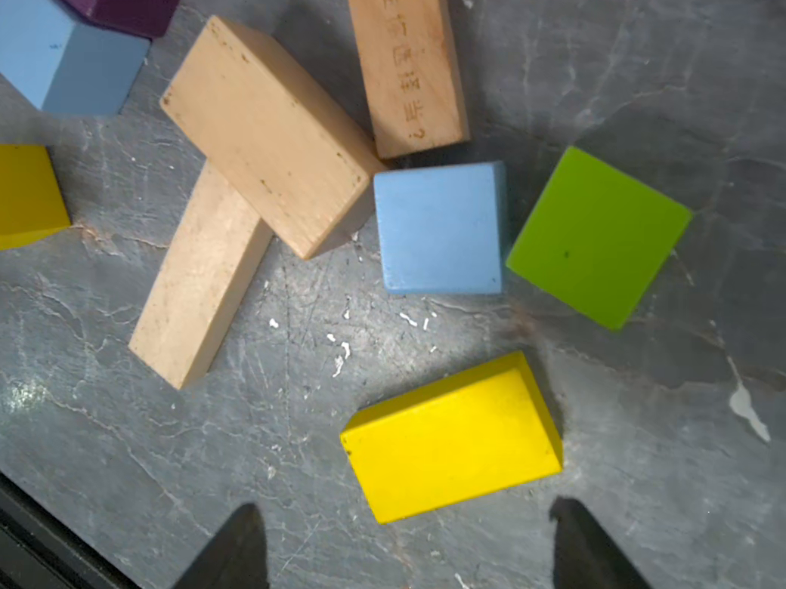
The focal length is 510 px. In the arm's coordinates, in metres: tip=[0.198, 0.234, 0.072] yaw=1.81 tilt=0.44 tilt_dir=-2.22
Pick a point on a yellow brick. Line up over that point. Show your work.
Yellow brick: pixel (450, 439)
Spot straight below the gripper: (461, 404)
Error right in the picture ≈ -0.003 m
Error up in the picture ≈ -0.011 m
Picture right, in the arm's axes = (cos(yaw), sin(yaw)) = (cos(1.81), sin(1.81)) = (-0.237, 0.972)
Picture up, in the arm's axes = (-sin(yaw), cos(yaw)) = (-0.972, -0.237)
Move = error right * picture right + error up * picture up = -0.003 * (-0.237, 0.972) + (-0.011) * (-0.972, -0.237) = (0.011, 0.000) m
Goal = tip + move = (0.198, 0.234) + (0.011, 0.000) = (0.209, 0.234) m
Distance to move = sqrt(0.011^2 + 0.000^2) = 0.011 m
Lined up already (within 0.02 m)? 0.011 < 0.02, so yes
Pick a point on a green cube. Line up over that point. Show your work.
Green cube: pixel (596, 238)
Spot straight below the gripper: (461, 404)
Error right in the picture ≈ 0.032 m
Error up in the picture ≈ 0.048 m
Picture right, in the arm's axes = (cos(yaw), sin(yaw)) = (cos(1.81), sin(1.81)) = (-0.237, 0.972)
Picture up, in the arm's axes = (-sin(yaw), cos(yaw)) = (-0.972, -0.237)
Move = error right * picture right + error up * picture up = 0.032 * (-0.237, 0.972) + 0.048 * (-0.972, -0.237) = (-0.054, 0.020) m
Goal = tip + move = (0.198, 0.234) + (-0.054, 0.020) = (0.144, 0.254) m
Distance to move = sqrt((-0.054)^2 + 0.020^2) = 0.058 m
Lined up already (within 0.02 m)? 0.058 >= 0.02, so no
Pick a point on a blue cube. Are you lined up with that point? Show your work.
Blue cube: pixel (439, 227)
Spot straight below the gripper: (461, 404)
Error right in the picture ≈ -0.004 m
Error up in the picture ≈ 0.048 m
Picture right, in the arm's axes = (cos(yaw), sin(yaw)) = (cos(1.81), sin(1.81)) = (-0.237, 0.972)
Picture up, in the arm's axes = (-sin(yaw), cos(yaw)) = (-0.972, -0.237)
Move = error right * picture right + error up * picture up = -0.004 * (-0.237, 0.972) + 0.048 * (-0.972, -0.237) = (-0.046, -0.015) m
Goal = tip + move = (0.198, 0.234) + (-0.046, -0.015) = (0.152, 0.219) m
Distance to move = sqrt((-0.046)^2 + (-0.015)^2) = 0.048 m
Lined up (within 0.02 m)? 0.048 >= 0.02, so no
